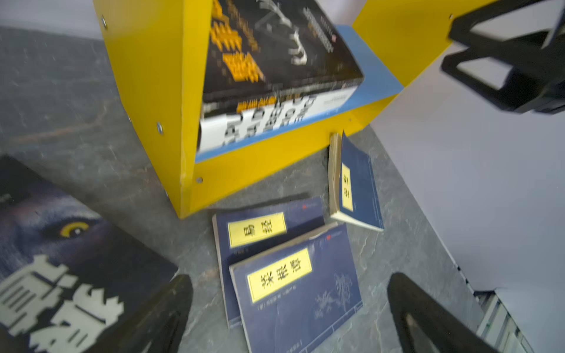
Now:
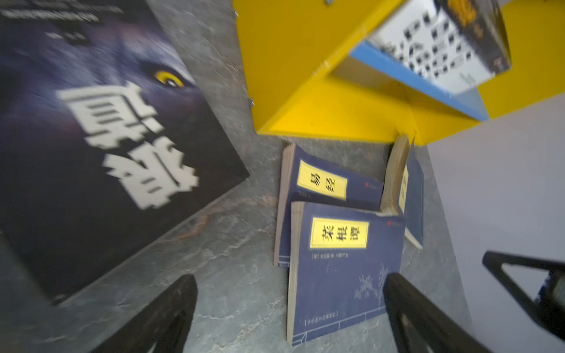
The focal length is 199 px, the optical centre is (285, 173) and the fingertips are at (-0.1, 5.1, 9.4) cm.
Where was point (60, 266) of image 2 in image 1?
out of view
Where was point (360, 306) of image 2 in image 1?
[325, 322]
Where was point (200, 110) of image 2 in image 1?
[112, 238]
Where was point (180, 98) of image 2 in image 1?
[89, 240]
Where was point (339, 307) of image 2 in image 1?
[302, 335]
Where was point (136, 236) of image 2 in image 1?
out of view
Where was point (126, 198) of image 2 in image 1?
out of view
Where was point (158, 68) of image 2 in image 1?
[60, 225]
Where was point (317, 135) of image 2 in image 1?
[245, 184]
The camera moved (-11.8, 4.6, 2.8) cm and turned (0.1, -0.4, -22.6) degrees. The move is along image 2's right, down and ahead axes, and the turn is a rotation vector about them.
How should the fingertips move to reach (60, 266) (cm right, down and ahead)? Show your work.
Same point in image 1: out of view, so can't triangulate
Estimated depth ≈ 9.9 cm
Right of the camera ≈ -11.3 cm
Down from the camera ≈ 4.4 cm
From the fingertips = (right, down, depth) - fingertips = (-11.3, 4.4, 9.9) - (-0.1, 5.1, 9.4) = (-11.2, -0.7, 0.5) cm
Between the fingers? no
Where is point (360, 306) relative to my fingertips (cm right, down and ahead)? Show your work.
Same point in image 1: (325, 322)
Lens distortion: small
Corrected for the turn = (325, 322) rotated by (-0.1, 0.4, 22.6) degrees = (266, 327)
Disparity in x = 266 - 360 = -94 px
Pixels from centre = 266 - 285 = -19 px
Depth = (focal length * move right - pixels from centre * move ahead) / disparity = (199 * (-11.8) - (-19) * 2.8) / (-94) = (-2348.2 - (-53.2)) / (-94) = -2295 / (-94) = 24.4 cm
Right of the camera ≈ 9.3 cm
Down from the camera ≈ 15.4 cm
From the fingertips = (right, down, depth) - fingertips = (9.3, 15.4, 24.4) - (-0.1, 5.1, 9.4) = (9.4, 10.3, 15.0) cm
Between the fingers? no
